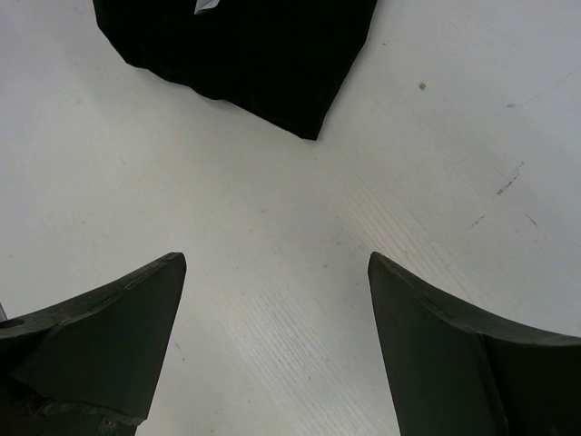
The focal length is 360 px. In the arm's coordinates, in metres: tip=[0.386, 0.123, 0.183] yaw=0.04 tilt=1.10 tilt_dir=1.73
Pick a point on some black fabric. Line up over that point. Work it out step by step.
Black fabric: pixel (277, 58)
Going straight down, the gripper lands at: (327, 279)
Error right in the picture ≈ -0.040 m
Error up in the picture ≈ 0.201 m
Picture right, in the arm's axes = (cos(yaw), sin(yaw)) = (cos(0.04), sin(0.04)) = (0.999, 0.040)
Picture up, in the arm's axes = (-sin(yaw), cos(yaw)) = (-0.040, 0.999)
Move = error right · picture right + error up · picture up = -0.040 · (0.999, 0.040) + 0.201 · (-0.040, 0.999) = (-0.048, 0.199) m
Target = tip + move = (0.386, 0.123) + (-0.048, 0.199) = (0.338, 0.322) m
Length of the move = √((-0.048)² + 0.199²) = 0.205 m
Already lined up (within 0.02 m)? 0.205 ≥ 0.02, so no
